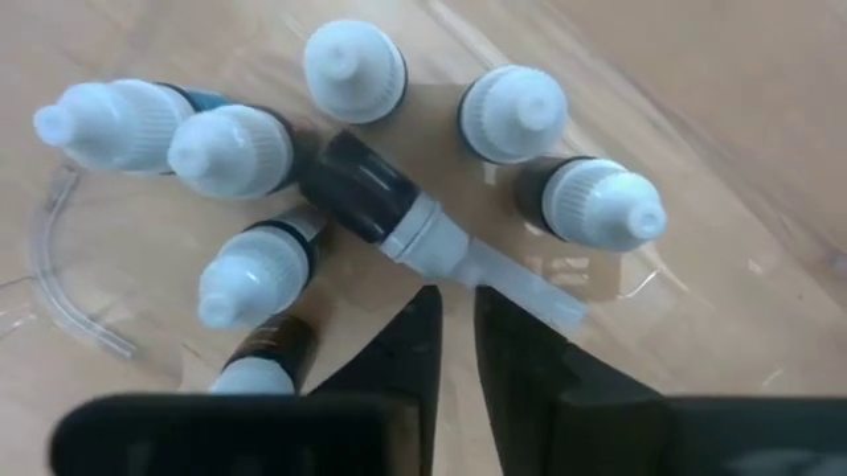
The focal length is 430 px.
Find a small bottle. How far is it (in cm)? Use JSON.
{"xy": [512, 106], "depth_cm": 6.8}
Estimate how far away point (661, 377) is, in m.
0.130
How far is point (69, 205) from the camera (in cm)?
11.7
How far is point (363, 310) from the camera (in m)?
0.124
